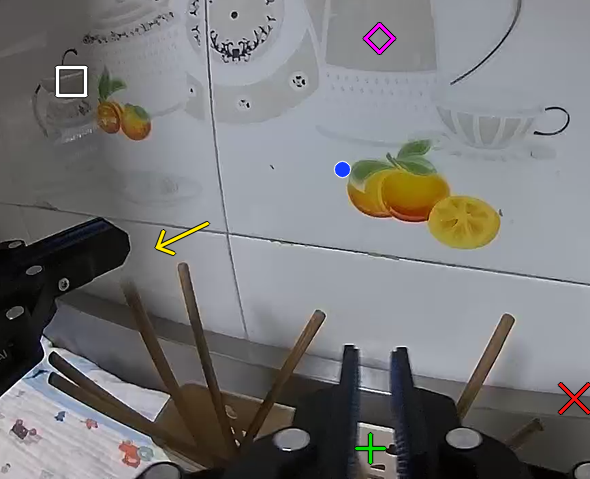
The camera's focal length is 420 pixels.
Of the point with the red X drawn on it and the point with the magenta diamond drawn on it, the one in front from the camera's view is the point with the magenta diamond drawn on it.
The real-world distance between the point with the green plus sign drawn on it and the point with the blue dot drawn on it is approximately 189 mm.
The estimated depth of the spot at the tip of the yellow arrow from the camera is 372 mm.
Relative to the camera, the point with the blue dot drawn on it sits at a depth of 266 mm.
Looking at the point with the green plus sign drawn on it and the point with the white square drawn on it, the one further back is the point with the white square drawn on it.
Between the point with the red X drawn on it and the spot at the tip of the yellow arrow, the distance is 386 mm.
